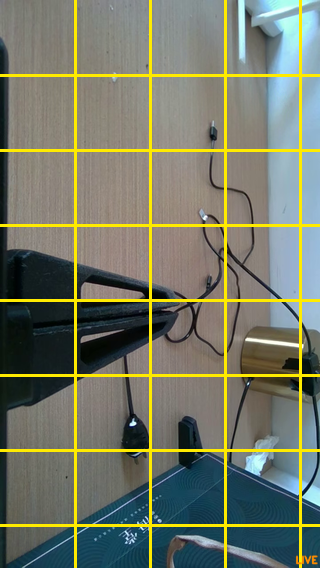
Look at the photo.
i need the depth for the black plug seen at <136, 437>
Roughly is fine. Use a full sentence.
The distance from the camera to the black plug seen at <136, 437> is 0.35 metres.

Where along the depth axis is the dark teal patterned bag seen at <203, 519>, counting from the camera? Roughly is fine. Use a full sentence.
By my estimate, the dark teal patterned bag seen at <203, 519> is 0.32 metres from the camera.

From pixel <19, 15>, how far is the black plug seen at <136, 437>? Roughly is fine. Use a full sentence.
Going straight from pixel <19, 15> to the black plug seen at <136, 437> covers 0.46 metres.

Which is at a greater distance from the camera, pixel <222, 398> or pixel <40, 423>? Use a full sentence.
In terms of distance to the camera, between pixel <222, 398> and pixel <40, 423> the larger belongs to pixel <222, 398>.

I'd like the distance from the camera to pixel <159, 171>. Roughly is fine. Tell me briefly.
The scene depth at pixel <159, 171> is 0.39 metres.

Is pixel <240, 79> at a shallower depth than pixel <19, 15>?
no

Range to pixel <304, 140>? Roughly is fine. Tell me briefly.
The range from the camera to pixel <304, 140> is 0.56 metres.

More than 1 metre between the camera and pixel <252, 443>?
no

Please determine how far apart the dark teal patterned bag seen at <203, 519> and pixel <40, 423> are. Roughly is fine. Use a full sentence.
Measured point to point, the dark teal patterned bag seen at <203, 519> and pixel <40, 423> are 0.21 metres apart.

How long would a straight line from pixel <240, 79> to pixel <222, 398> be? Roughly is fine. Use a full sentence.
The real-world distance between pixel <240, 79> and pixel <222, 398> is approximately 0.59 metres.

